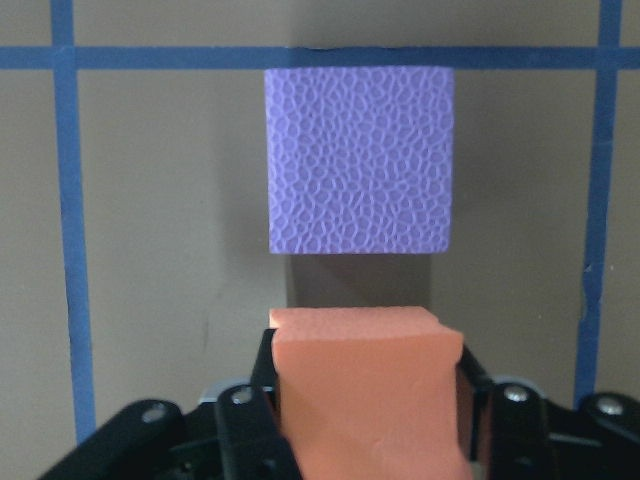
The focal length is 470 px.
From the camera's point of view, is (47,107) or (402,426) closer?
(402,426)

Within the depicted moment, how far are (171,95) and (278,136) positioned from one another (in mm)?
84

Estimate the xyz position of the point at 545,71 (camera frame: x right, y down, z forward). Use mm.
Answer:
(96, -74, 207)

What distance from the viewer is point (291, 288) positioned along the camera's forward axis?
21.7cm

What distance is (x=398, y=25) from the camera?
0.667 feet

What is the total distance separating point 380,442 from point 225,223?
4.57 inches

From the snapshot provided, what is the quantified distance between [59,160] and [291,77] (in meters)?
0.13

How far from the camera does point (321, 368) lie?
14.3 cm

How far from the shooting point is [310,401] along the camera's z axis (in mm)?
141

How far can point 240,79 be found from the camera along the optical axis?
20.5 centimetres

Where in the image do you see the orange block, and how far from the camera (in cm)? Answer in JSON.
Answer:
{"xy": [365, 390], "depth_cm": 14.5}

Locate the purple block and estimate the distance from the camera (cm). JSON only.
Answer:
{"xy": [359, 159], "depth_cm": 14.9}

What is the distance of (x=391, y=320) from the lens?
16.8 cm

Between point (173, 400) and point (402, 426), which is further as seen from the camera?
point (173, 400)

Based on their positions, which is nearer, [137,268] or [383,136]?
[383,136]

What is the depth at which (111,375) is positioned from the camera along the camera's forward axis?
8.71 inches

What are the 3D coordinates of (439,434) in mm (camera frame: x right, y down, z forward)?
(35, 61, 146)

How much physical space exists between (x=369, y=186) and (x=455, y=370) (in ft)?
0.20

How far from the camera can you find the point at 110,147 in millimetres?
208
